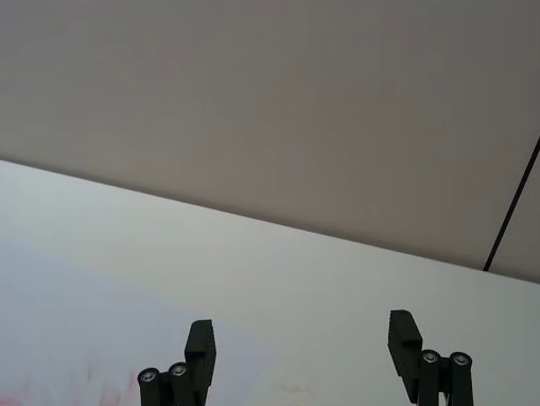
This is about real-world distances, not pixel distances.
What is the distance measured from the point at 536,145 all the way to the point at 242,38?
0.291 m

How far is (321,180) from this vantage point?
444 millimetres

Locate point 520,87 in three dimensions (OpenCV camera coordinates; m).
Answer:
(0.215, -0.099, 0.348)

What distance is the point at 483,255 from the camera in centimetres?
41.6

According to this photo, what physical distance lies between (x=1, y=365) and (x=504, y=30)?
455mm

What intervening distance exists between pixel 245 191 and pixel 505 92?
27.8cm

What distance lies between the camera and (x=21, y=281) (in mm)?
345

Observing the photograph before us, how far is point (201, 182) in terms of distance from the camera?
1.627ft

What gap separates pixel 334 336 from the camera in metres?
0.336

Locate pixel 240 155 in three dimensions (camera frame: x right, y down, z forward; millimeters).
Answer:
(-32, -52, 465)

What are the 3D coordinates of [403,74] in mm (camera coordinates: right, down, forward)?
(122, -116, 377)

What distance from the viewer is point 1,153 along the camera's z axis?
0.580 m

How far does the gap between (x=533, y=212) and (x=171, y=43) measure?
0.398 meters

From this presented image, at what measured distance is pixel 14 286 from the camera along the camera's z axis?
1.117ft

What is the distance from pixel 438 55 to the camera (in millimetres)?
361

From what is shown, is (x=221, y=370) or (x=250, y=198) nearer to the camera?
(x=221, y=370)

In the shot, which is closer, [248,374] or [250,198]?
[248,374]

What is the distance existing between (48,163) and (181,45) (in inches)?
10.18

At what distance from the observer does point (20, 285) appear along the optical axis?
0.342m

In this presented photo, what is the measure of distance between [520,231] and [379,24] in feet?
0.786
